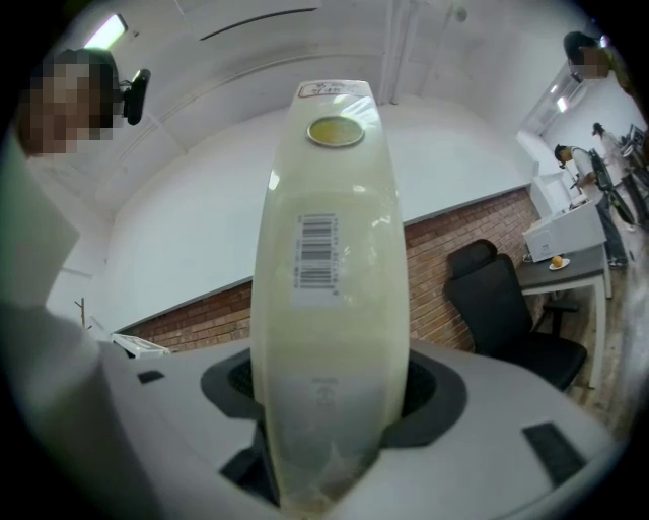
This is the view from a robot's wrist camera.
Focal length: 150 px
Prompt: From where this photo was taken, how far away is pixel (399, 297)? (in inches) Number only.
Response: 2.7

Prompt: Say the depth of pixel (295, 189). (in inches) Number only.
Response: 3.2

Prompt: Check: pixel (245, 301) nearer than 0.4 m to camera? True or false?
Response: False

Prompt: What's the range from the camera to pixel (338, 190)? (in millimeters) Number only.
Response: 80

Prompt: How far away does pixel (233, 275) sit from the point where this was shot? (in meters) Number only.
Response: 0.780

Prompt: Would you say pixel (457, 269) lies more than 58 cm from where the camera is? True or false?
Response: True

